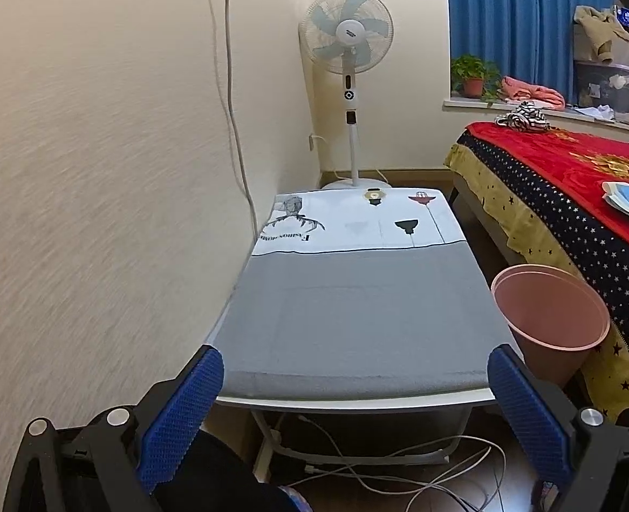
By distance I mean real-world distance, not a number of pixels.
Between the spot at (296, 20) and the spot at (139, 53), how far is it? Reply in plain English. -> I'd say 1.18 m.
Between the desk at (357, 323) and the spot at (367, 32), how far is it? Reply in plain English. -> 1.37 m or so.
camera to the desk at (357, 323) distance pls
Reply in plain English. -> Its depth is about 0.51 m.
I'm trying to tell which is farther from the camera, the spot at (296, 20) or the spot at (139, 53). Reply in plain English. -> The spot at (296, 20) is further.
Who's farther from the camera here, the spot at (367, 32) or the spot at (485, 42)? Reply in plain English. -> The spot at (485, 42) is more distant.
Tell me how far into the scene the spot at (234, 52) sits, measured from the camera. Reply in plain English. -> Maybe 0.60 m.
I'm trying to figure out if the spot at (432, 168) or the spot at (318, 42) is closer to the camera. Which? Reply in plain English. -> The spot at (318, 42) is closer to the camera.
